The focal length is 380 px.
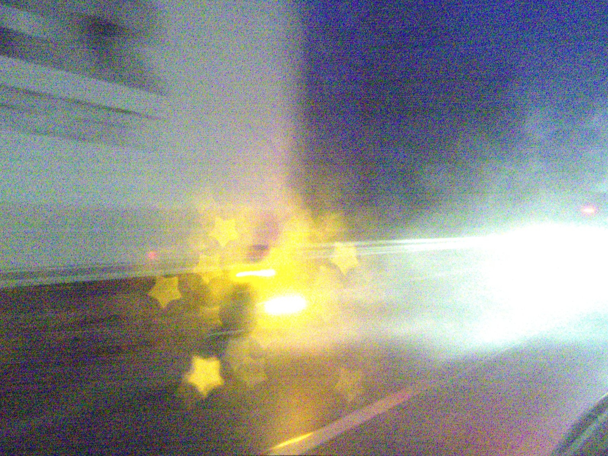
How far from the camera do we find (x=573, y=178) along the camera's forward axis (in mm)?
74558

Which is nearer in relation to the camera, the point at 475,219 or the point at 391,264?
the point at 391,264

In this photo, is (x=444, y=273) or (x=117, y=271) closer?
(x=117, y=271)

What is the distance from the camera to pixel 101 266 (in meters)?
2.78

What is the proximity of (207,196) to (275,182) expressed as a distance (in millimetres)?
13896

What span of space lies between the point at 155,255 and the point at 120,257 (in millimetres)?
271

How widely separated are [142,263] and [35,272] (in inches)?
28.1

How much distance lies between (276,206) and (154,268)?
45.6 feet

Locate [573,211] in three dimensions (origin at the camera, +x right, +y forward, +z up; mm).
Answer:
(52129, 74585, 3178)

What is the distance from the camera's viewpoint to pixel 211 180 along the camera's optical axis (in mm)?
3477

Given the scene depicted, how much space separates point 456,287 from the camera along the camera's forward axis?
892cm

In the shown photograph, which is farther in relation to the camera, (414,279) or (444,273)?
(444,273)

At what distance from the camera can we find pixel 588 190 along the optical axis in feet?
245

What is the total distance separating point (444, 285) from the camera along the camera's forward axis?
914cm

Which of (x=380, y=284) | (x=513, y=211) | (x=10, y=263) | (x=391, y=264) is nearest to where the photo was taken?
(x=10, y=263)

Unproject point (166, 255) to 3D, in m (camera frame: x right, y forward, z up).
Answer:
(-1.14, 3.10, -0.22)

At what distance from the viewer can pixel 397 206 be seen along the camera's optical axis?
37619mm

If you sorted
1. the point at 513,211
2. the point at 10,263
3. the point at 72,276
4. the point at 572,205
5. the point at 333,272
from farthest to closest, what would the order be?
the point at 572,205 > the point at 513,211 > the point at 333,272 > the point at 72,276 > the point at 10,263

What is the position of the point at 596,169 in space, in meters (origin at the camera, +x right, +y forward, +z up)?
(55.18, 72.90, 10.62)

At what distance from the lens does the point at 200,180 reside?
341 cm

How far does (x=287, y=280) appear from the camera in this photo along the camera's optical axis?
987 centimetres

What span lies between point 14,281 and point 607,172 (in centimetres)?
9112

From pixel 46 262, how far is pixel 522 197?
188 feet
